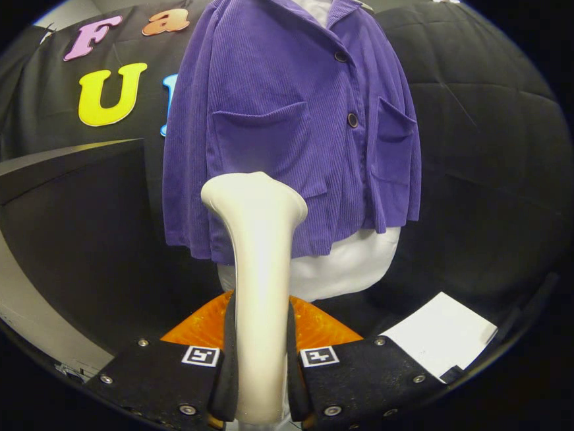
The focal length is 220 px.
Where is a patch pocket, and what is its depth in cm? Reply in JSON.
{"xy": [259, 142], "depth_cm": 25.2}
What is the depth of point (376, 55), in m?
0.244
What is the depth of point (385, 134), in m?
0.263
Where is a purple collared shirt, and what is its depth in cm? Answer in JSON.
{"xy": [291, 105], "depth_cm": 24.1}
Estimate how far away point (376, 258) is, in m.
0.320
